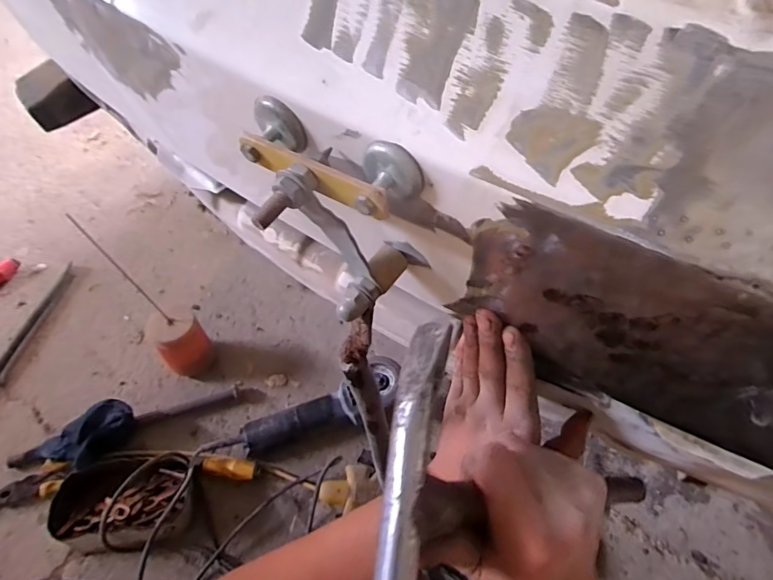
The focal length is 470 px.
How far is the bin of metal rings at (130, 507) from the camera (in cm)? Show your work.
Opposite edges: (49, 508), (192, 502)
True size ≈ 21.7 cm
Size in the image = √((192 - 49)² + (508 - 502)²) = 143 px
Distance from the camera = focal length · true size / size in the image = 470 · 21.7 / 143 = 71.3 cm
